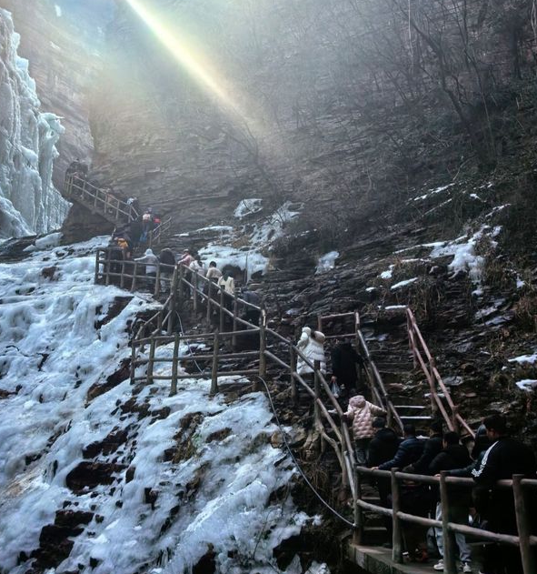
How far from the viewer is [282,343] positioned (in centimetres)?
1116

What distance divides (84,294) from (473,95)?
44.1ft

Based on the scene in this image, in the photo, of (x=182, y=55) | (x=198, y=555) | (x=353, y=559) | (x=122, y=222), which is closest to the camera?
(x=353, y=559)

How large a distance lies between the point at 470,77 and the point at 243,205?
9.86m

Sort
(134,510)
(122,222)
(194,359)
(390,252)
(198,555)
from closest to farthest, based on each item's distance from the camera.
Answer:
(198,555) < (134,510) < (194,359) < (390,252) < (122,222)

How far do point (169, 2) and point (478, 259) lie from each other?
33.2m

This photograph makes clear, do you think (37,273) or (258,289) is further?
(37,273)

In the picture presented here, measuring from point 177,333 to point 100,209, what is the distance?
49.6ft

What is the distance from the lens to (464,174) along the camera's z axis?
1484 centimetres

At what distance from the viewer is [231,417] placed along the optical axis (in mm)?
8616

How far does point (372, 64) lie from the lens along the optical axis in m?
22.5

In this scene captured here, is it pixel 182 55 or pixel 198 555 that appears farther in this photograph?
pixel 182 55

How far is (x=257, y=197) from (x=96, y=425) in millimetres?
14372

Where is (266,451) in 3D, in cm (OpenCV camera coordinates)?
(-2, 235, 765)

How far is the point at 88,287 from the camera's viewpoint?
17456 mm

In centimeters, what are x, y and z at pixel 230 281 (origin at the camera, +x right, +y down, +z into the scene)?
(-90, -13, 1266)

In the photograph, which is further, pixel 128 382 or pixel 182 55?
pixel 182 55

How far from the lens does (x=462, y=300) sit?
10.2 m

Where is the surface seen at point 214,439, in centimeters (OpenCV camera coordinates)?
(-83, 236, 828)

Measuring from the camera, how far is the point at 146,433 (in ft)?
30.3

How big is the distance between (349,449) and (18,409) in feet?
30.4

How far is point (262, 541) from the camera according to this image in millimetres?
6355

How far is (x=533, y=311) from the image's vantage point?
8.73 metres
